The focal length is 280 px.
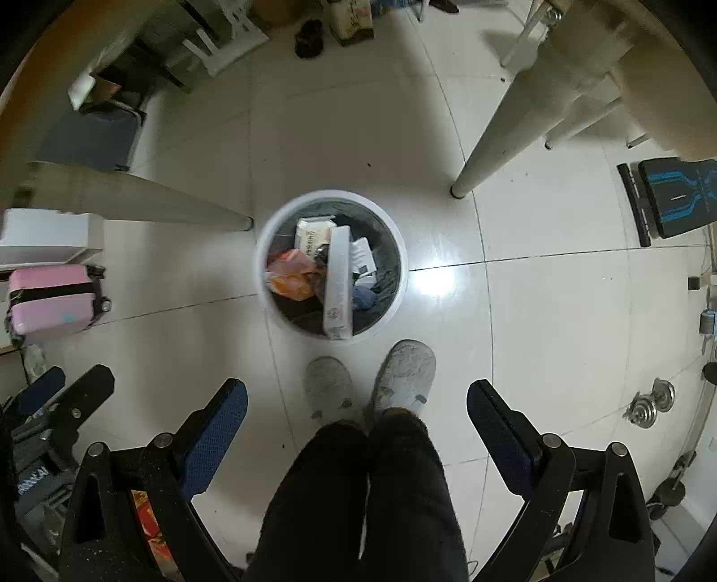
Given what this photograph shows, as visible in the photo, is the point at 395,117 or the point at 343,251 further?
the point at 395,117

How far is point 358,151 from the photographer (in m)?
0.62

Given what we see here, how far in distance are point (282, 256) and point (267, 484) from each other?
77.1cm

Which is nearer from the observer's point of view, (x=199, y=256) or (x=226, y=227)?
(x=226, y=227)

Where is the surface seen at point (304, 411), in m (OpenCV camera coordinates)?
(-0.138, 0.289, 0.703)

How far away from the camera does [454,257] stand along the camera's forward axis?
0.63m

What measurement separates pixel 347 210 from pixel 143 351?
0.87m

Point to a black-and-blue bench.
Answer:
(672,197)

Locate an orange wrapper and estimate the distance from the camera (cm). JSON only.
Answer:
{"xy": [291, 277], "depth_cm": 44.2}

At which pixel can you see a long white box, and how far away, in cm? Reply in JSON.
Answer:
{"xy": [338, 281], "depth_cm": 40.7}

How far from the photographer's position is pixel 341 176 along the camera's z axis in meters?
0.64

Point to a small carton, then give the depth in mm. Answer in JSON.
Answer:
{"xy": [313, 231], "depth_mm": 449}

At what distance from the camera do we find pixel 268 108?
2.100 ft

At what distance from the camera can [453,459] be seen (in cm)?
67.5

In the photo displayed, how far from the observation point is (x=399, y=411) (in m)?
0.57

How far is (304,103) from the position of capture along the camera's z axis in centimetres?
62.6

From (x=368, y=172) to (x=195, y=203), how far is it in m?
0.41

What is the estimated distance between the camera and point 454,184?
1.909 feet

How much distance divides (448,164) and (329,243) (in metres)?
0.40

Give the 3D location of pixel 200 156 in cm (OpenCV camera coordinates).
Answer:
(-49.0, -46.8, 68.2)
